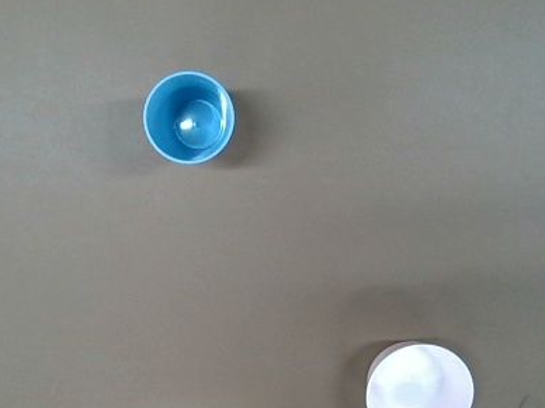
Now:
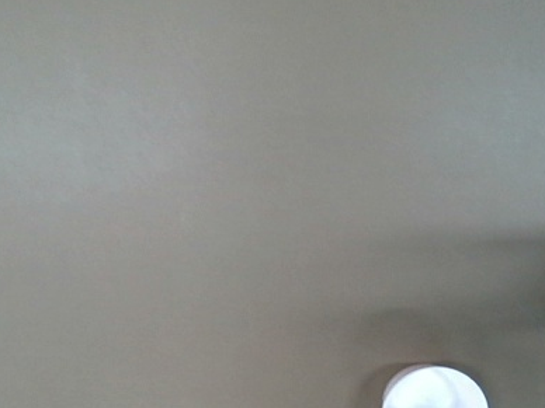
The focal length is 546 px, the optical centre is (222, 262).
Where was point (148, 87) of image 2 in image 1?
[116, 62]
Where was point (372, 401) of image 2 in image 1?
[357, 380]
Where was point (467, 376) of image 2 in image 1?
[451, 352]
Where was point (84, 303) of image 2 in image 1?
[60, 288]
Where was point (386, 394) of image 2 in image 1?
[371, 373]
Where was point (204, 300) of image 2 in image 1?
[182, 282]
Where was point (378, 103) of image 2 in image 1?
[356, 72]
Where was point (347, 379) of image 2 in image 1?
[331, 358]
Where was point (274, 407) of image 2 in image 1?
[257, 389]
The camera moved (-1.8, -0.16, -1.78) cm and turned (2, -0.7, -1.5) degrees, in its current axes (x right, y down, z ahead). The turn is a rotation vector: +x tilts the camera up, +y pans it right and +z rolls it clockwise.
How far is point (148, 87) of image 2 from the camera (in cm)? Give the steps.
In image 1: (116, 62)
Lens distortion: small
Corrected for the turn = (116, 62) rotated by (-2, 0.7, 1.5) degrees = (129, 81)
Parallax in x = 129 - 148 = -19 px
Pixels from centre = 129 - 222 = -93 px
Depth = (focal length * move right - pixels from centre * move ahead) / parallax = (546 * (-1.8) - (-93) * (-1.78)) / (-19) = (-982.8 - 165.54) / (-19) = -1148.34 / (-19) = 60.4 cm
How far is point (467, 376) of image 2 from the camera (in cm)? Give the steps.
In image 1: (451, 352)
Lens distortion: small
Corrected for the turn = (451, 352) rotated by (-2, 0.7, 1.5) degrees = (458, 378)
Parallax in x = 458 - 467 = -9 px, too small to triangulate
Depth by eye ≈ 62.2 cm
